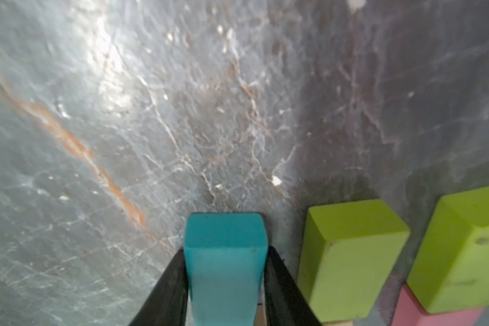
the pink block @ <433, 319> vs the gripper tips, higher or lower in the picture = Lower
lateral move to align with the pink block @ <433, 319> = 105mm right
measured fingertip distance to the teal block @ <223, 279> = 13mm
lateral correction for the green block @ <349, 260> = Right
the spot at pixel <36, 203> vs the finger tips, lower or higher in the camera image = Higher
